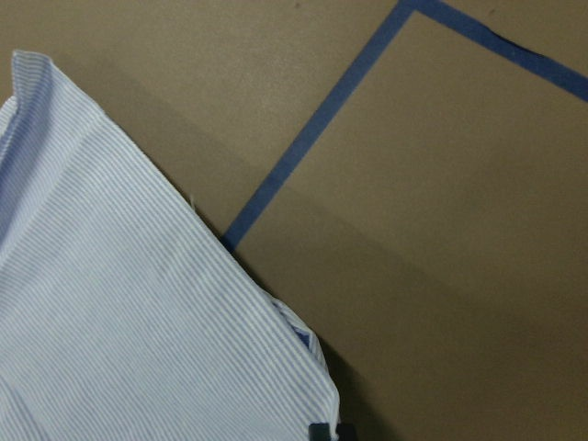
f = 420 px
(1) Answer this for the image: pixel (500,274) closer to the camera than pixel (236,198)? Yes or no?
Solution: Yes.
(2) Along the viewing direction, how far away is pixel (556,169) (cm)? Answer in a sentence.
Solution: I'd estimate 19.1 centimeters.
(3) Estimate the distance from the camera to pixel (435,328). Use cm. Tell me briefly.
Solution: Looks like 19.4 centimeters.
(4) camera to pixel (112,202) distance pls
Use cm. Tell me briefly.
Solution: Looks like 23.8 centimeters.
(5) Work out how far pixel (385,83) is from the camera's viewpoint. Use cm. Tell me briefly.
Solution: Estimated at 21.7 centimeters.
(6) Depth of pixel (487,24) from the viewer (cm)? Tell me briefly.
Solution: Around 20.8 centimeters.
